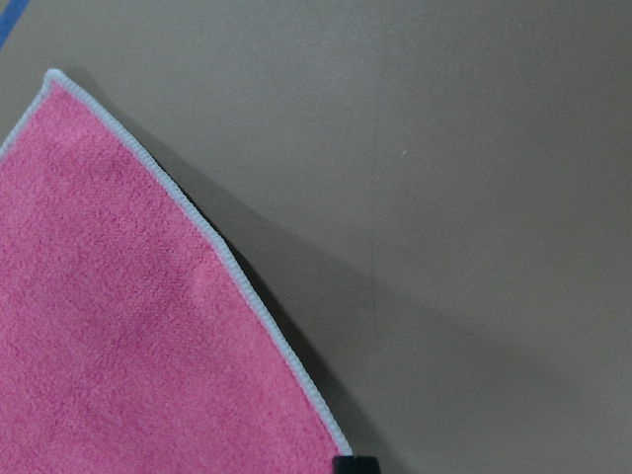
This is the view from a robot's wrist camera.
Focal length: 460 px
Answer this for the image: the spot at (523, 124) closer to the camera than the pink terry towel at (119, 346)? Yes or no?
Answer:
Yes
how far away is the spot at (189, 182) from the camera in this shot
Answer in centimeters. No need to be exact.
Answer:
22 centimeters
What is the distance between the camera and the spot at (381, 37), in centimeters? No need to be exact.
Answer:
20 centimeters
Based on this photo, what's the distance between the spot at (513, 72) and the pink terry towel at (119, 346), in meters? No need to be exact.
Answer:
0.22 meters
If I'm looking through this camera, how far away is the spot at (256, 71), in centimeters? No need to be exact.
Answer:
21 centimeters
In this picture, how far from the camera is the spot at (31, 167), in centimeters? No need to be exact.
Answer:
24 centimeters
